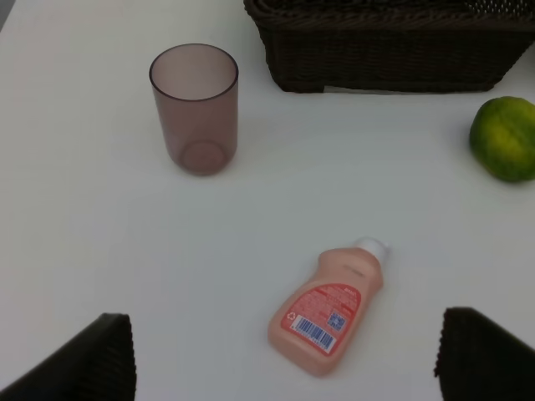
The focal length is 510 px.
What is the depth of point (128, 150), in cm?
47.7
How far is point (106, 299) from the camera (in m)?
0.391
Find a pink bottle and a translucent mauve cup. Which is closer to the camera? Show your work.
Pink bottle: at (313, 327), depth ≈ 35.4 cm
Translucent mauve cup: at (194, 77), depth ≈ 43.8 cm
Comparison: 35.4 < 43.8
Closer: pink bottle
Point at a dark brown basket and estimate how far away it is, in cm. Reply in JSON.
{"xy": [435, 46], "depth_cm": 47.3}
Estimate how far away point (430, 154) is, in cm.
49.3
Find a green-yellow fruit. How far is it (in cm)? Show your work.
Location: (502, 131)
Edge pixels: (502, 98), (502, 179)
Size in the image = 179 - 98 = 81 px
Real size ≈ 7.4 cm
Distance = focal length * real size / size in the image = 510 * 7.4 / 81 = 46.6 cm
